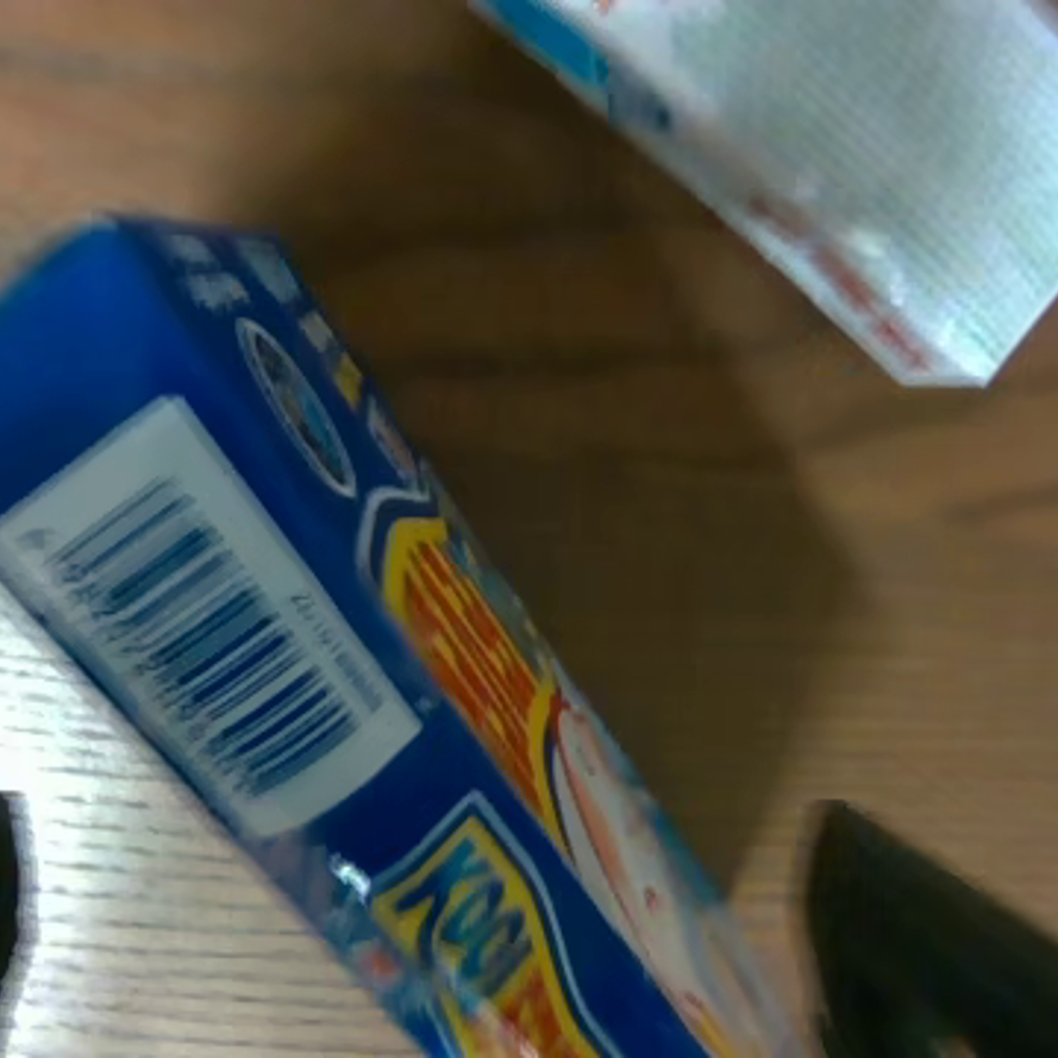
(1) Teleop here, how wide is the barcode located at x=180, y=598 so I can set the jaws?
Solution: 1.8 cm
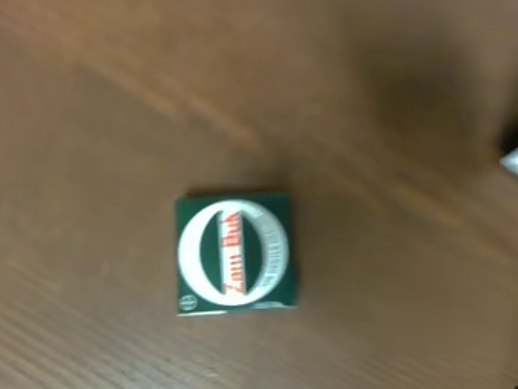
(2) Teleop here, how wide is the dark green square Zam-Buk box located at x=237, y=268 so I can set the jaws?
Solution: 6.1 cm
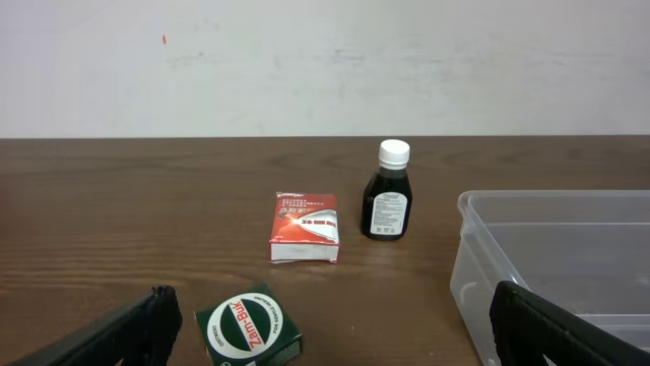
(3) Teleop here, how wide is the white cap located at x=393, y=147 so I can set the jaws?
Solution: 2.9 cm
